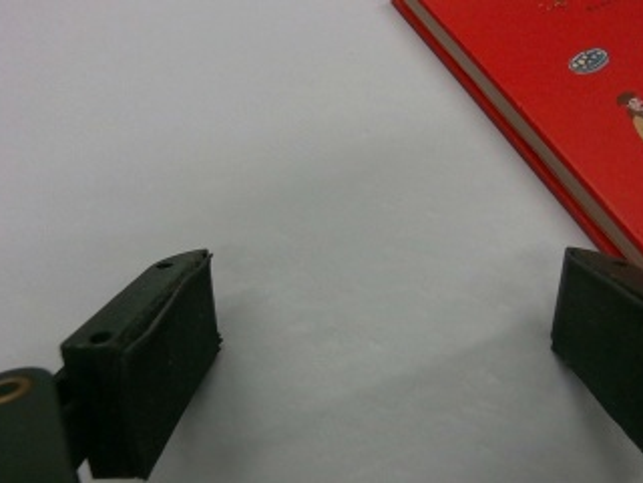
Prompt: How far is the spot at (x=392, y=79) from me, looking through this camera?
A: 14 cm
B: 31 cm
C: 7 cm
D: 3 cm
Response: A

Prompt: Determine the distance from the spot at (x=537, y=276) to the spot at (x=392, y=79).
A: 8 cm
B: 12 cm
Response: A

Prompt: Does the spot at (x=537, y=276) sit beyond the 17 cm mark from the camera?
A: No
B: Yes
Response: A

Prompt: Can you tell how far the spot at (x=183, y=135) is from the camera?
A: 28 cm
B: 14 cm
Response: B

Prompt: Measure how far the spot at (x=183, y=135) and the spot at (x=67, y=45) are from each other.
A: 7 cm
B: 3 cm
C: 31 cm
D: 14 cm
Response: A

Prompt: Does the spot at (x=195, y=270) or the spot at (x=67, y=45) sit farther from the camera?
A: the spot at (x=67, y=45)
B: the spot at (x=195, y=270)
Response: A

